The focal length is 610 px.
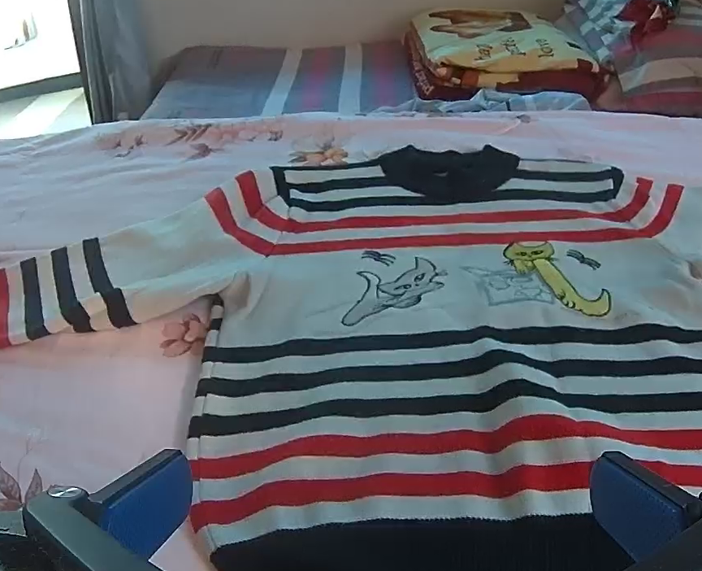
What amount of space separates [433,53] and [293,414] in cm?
140.8

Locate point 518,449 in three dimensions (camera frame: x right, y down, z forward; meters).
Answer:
(0.105, 0.103, 0.365)

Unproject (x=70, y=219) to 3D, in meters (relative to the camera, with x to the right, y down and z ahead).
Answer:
(-0.324, -0.078, 0.647)

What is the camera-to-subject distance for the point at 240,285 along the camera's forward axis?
1.678 feet

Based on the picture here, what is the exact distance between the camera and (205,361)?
452 mm

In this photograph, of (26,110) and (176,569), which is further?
(26,110)

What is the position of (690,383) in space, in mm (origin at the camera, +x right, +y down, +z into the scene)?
(252, 72, 401)

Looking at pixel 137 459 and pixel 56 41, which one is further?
pixel 56 41

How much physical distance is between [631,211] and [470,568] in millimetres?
417

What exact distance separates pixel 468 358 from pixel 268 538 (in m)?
0.196

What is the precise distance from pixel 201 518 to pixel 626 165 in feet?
2.004

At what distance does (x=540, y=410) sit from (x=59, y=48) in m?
3.787

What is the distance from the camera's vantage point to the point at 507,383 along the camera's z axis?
15.95 inches

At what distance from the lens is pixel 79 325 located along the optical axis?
0.489 m

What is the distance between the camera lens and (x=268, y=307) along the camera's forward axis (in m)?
0.491

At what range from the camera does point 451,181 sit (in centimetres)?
64.2

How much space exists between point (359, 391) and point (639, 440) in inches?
7.77

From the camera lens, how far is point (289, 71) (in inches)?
71.86

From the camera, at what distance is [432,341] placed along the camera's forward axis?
1.508 feet

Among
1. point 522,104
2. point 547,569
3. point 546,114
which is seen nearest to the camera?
point 547,569

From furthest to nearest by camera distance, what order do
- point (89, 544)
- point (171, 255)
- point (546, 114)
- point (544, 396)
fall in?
1. point (546, 114)
2. point (171, 255)
3. point (544, 396)
4. point (89, 544)

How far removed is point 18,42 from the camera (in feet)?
10.483

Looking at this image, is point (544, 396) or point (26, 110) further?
point (26, 110)
